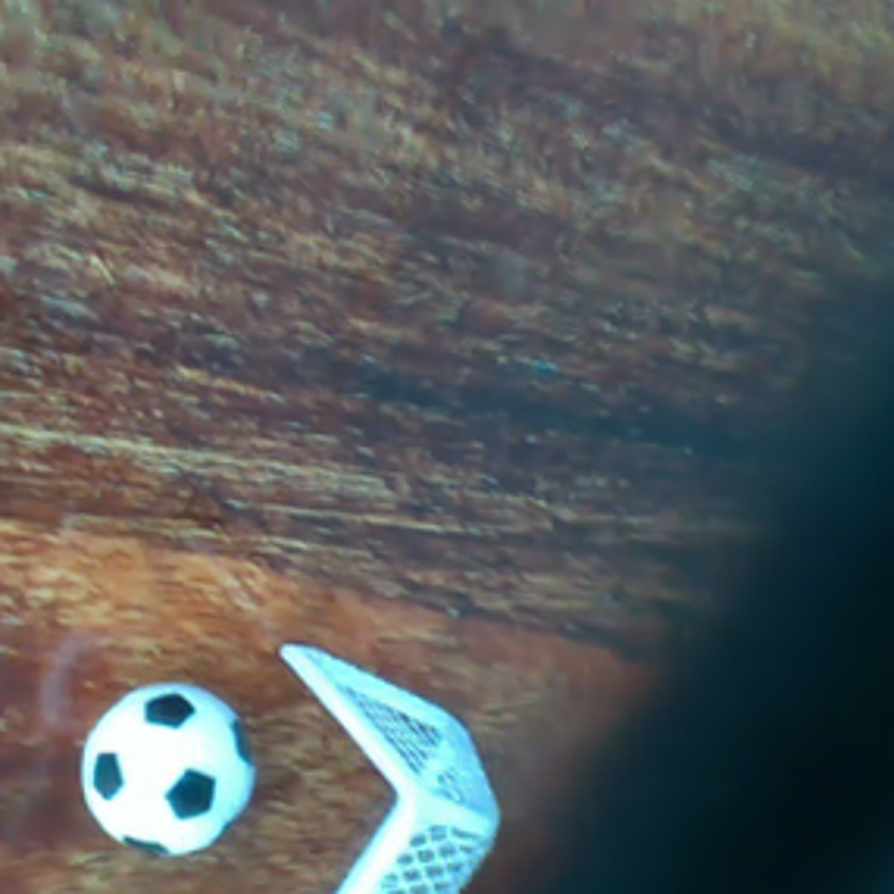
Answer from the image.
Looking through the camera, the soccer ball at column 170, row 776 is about 11 inches away.
